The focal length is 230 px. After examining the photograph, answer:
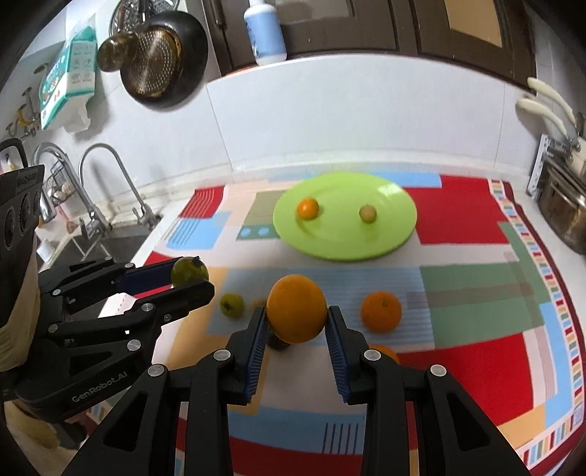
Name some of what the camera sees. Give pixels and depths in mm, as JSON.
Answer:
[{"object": "green fruit", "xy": [232, 305], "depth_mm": 233}]

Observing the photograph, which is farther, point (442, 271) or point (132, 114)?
point (132, 114)

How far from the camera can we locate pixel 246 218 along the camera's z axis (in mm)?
385

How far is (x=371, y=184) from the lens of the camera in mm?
369

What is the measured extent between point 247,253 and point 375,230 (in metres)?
0.185

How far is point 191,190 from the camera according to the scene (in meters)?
0.485

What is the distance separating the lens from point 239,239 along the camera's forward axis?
347 mm

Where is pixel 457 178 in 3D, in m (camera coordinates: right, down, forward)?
(0.321, -0.147, 0.349)

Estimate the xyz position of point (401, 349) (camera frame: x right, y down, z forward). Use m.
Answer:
(0.102, 0.095, 0.188)

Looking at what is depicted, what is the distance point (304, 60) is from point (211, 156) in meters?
0.277

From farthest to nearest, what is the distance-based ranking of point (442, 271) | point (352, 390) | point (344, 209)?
1. point (344, 209)
2. point (442, 271)
3. point (352, 390)

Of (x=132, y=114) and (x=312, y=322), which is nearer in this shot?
(x=312, y=322)

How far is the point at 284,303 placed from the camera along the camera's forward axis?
10.5 cm

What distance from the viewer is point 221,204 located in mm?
437

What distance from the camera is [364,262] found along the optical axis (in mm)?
272

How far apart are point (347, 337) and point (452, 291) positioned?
0.684 feet

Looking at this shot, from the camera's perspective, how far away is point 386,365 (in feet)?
0.221

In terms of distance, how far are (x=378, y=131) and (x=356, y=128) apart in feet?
0.131
